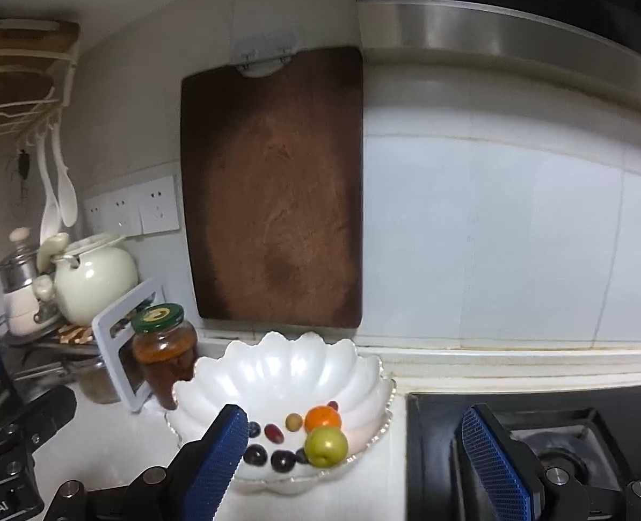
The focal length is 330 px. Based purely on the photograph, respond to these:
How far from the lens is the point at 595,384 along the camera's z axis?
0.382 metres

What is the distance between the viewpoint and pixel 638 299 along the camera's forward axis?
1.208ft

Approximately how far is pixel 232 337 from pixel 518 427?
0.466m

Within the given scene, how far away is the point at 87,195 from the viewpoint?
54.1cm

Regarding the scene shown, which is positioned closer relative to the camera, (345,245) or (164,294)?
(345,245)

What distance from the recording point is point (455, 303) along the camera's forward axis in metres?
0.453

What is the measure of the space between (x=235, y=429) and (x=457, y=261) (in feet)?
1.336

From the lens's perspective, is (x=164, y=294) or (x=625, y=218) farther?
(x=164, y=294)

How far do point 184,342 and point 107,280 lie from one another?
0.554 ft

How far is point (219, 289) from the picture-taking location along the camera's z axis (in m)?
0.497

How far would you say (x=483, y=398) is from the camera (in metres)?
0.404

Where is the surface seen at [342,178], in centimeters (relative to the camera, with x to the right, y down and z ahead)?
(2.6, -10.5, 41.0)

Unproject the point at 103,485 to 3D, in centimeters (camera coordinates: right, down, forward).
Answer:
(-29.2, 26.6, 28.2)

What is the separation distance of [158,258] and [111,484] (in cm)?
37.8

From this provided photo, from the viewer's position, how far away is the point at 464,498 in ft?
0.742

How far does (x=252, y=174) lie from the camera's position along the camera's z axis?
0.437m

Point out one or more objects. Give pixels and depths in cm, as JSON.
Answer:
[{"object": "gas stove", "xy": [592, 461], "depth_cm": 20.7}, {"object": "white scalloped bowl", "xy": [286, 370], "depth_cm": 48.5}, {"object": "green lid", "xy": [158, 317], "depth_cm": 41.9}]

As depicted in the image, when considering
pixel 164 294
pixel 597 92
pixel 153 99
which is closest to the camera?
pixel 597 92
